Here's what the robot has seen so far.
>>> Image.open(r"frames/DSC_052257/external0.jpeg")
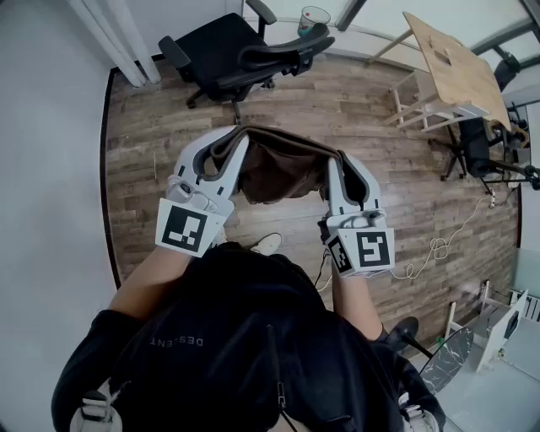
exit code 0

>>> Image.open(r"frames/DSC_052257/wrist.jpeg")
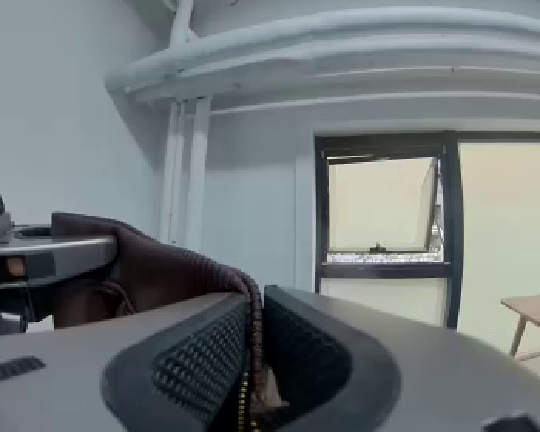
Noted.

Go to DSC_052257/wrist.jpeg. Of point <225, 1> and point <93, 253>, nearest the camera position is point <93, 253>.
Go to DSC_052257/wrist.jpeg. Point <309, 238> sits 1.32 m from the camera.
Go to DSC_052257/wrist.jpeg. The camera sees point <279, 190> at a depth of 1.37 m.
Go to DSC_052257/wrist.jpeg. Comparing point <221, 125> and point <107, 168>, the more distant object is point <221, 125>.
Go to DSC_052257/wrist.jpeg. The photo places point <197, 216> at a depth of 1.31 m.
